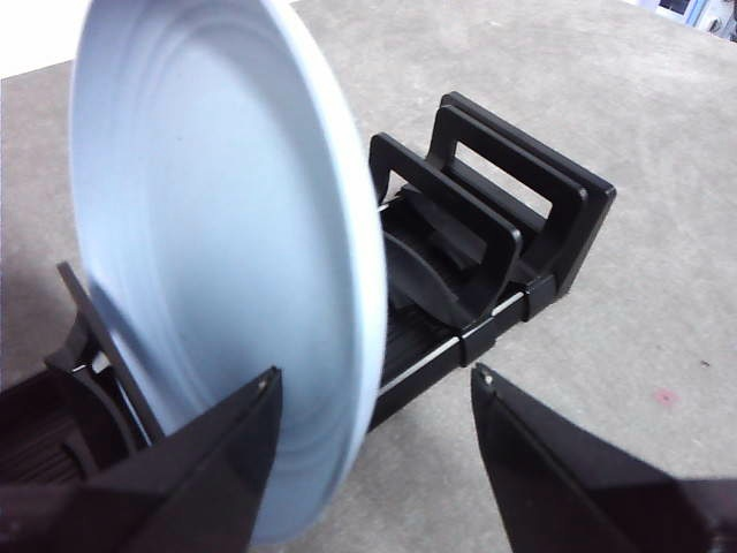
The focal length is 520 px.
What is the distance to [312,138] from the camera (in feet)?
0.435

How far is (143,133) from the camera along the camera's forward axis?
19.8 cm

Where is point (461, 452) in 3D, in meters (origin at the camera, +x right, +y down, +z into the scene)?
(0.039, 0.082, 0.245)

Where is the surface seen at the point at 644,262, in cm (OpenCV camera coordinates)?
(17.0, -1.0, 33.4)

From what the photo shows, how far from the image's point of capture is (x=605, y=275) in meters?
0.324

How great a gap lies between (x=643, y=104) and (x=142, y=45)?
429 millimetres

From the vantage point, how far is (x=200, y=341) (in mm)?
184

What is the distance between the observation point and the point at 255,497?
0.111 m

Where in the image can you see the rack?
(541, 230)

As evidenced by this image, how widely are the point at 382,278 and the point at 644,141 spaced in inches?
15.87

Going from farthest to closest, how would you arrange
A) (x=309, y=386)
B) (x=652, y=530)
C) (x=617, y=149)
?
(x=617, y=149) > (x=309, y=386) > (x=652, y=530)

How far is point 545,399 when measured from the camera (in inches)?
10.44

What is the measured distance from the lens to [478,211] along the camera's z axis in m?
0.245

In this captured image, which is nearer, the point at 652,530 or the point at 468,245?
the point at 652,530

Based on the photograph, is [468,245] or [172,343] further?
[468,245]

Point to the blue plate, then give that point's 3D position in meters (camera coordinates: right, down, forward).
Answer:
[220, 230], at (-0.050, -0.015, 0.165)

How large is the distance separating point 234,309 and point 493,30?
50.0cm

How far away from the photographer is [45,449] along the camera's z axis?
0.226 metres

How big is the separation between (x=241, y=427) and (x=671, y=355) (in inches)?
10.34
